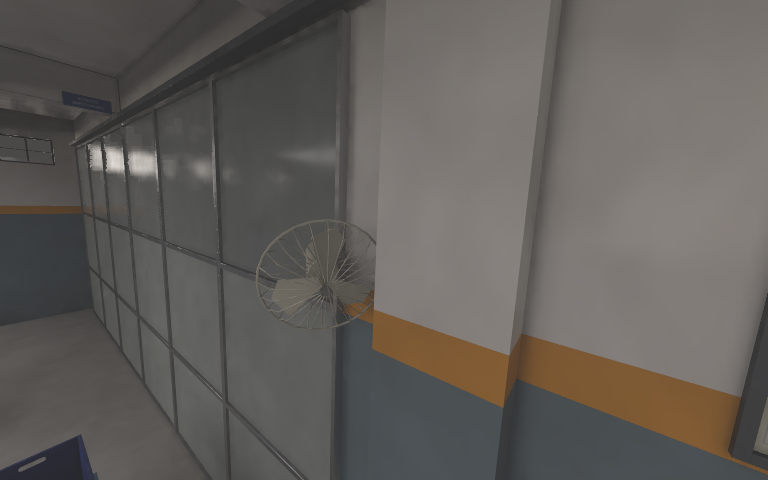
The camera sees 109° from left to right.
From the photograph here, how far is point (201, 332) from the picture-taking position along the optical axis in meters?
2.312

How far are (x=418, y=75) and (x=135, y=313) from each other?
14.882 feet

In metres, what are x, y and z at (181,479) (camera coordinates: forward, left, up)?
(2.477, 1.823, -2.156)

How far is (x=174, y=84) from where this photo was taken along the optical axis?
1972mm

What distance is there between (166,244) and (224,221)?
46.58 inches

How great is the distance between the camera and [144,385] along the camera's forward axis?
361.1 cm

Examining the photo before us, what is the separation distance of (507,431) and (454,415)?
0.187m

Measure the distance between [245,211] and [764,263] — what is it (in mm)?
2011

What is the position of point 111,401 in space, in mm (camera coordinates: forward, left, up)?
(3347, 3316, -1965)

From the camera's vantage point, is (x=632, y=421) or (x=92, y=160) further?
(x=92, y=160)

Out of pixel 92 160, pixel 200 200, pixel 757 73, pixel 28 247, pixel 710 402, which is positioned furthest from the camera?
pixel 28 247

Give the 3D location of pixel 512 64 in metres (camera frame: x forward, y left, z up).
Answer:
(0.650, -0.303, 0.414)

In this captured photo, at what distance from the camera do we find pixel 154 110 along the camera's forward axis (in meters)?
2.477

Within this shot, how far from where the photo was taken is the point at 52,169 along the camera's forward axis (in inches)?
207.03

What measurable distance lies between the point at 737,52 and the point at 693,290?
494 millimetres

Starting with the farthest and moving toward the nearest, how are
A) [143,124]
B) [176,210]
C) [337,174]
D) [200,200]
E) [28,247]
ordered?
[28,247]
[143,124]
[176,210]
[200,200]
[337,174]

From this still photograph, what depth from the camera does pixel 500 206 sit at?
69.3 cm

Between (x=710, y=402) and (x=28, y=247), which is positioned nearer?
(x=710, y=402)

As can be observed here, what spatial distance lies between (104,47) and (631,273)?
4.143 metres

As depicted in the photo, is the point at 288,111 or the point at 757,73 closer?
the point at 757,73

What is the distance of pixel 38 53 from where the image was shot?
2.717m

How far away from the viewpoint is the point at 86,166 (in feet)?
15.894

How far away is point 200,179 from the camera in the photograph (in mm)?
2064
